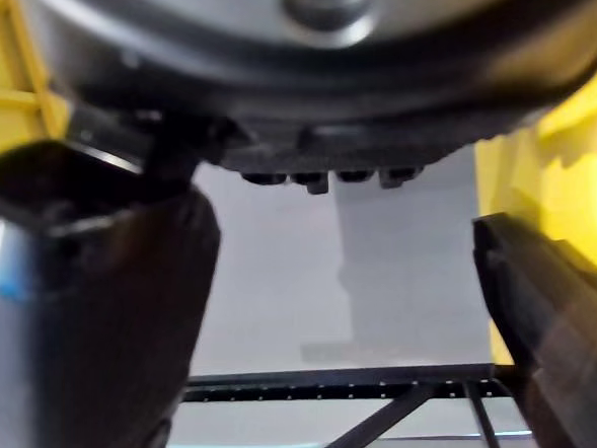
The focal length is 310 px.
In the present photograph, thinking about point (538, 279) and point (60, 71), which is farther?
point (538, 279)

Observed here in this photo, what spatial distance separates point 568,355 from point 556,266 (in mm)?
23

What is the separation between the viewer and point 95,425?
0.047m

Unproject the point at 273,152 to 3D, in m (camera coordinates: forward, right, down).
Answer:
(0.071, -0.006, -0.016)

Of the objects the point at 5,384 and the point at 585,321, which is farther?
the point at 585,321

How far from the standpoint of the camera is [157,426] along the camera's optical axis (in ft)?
0.199

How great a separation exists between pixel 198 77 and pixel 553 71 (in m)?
0.061

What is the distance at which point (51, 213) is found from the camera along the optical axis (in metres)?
0.048

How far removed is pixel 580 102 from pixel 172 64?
11.9 cm

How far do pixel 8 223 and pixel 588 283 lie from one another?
0.117 metres

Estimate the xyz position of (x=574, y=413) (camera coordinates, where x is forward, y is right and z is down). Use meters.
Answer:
(0.067, 0.063, 0.043)

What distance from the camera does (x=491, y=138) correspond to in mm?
63

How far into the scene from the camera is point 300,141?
0.065m

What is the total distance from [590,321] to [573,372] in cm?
1.2

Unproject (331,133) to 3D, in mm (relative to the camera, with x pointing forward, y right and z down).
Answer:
(62, 7, -18)

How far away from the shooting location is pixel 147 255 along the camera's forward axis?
0.164 feet

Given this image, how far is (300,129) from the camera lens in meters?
0.061

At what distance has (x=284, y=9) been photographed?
47 millimetres

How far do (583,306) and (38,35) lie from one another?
0.123m

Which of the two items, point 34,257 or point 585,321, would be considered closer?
point 34,257

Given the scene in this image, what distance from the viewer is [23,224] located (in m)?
0.040
